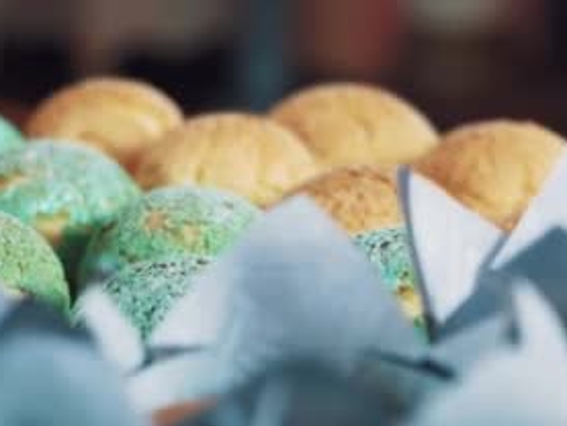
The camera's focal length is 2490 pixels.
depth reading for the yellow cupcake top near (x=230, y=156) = 972 mm
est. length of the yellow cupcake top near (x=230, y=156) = 67 mm
